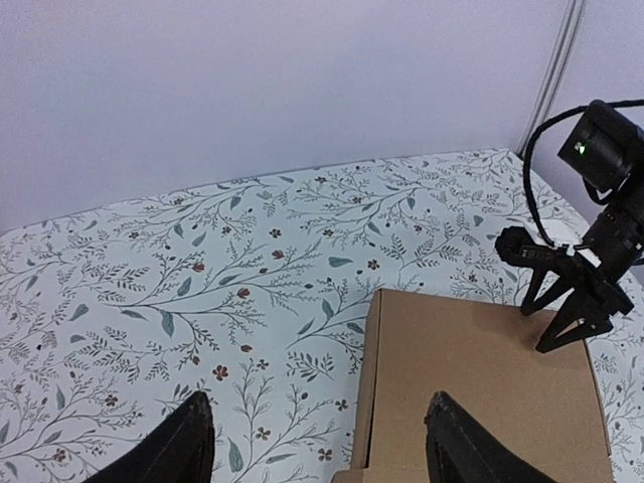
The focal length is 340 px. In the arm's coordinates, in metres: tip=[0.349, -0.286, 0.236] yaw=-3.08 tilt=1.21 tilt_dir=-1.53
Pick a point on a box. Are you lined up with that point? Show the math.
Box: pixel (428, 344)
Going straight down, the gripper lands at: (300, 474)
Error right in the image ≈ 0.114 m
Error up in the image ≈ 0.110 m
Image right, in the arm's axes = (cos(yaw), sin(yaw)) = (cos(-3.08), sin(-3.08)) = (-0.998, -0.062)
Image up, in the arm's axes = (-sin(yaw), cos(yaw)) = (0.062, -0.998)
Move = error right · image right + error up · image up = 0.114 · (-0.998, -0.062) + 0.110 · (0.062, -0.998) = (-0.107, -0.117) m
Goal = tip + move = (0.349, -0.286) + (-0.107, -0.117) = (0.242, -0.403) m
Length of the move = √((-0.107)² + (-0.117)²) = 0.159 m
Lined up (within 0.02 m)? 0.159 ≥ 0.02, so no
